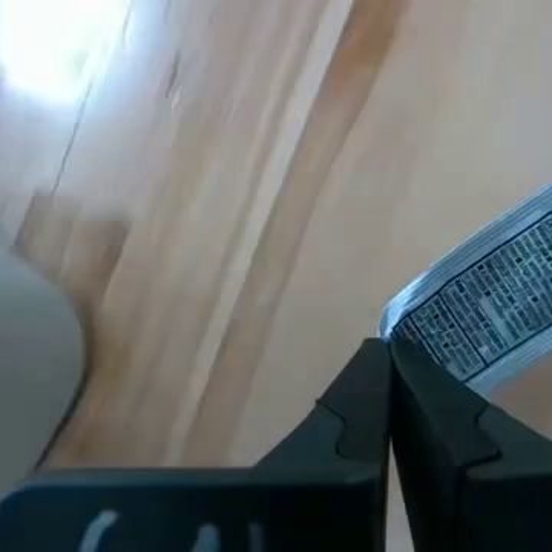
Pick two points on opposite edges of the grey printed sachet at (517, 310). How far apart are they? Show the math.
Actual size ≈ 3.0 cm
Edges: (468, 237), (545, 352)
Size in the image = √((545 − 468)² + (352 − 237)²) = 138 px
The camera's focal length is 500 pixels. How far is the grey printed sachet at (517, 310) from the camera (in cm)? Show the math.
Depth = focal length × actual size / size in the image = 500 × 3.0 / 138 = 10.9 cm
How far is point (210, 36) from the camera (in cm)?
15.1
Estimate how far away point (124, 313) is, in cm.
14.8
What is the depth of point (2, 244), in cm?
16.4
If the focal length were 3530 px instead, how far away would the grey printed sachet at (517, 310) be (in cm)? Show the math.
Depth = focal length × actual size / size in the image = 3530 × 3.0 / 138 = 76.7 cm
